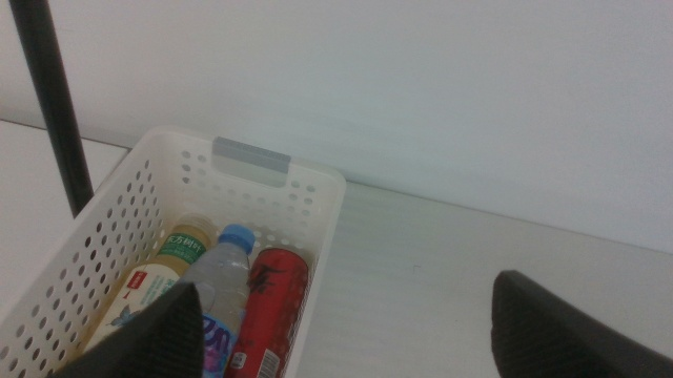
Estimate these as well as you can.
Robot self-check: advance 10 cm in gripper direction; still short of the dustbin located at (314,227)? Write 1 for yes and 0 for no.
1
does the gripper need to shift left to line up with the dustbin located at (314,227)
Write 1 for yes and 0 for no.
1
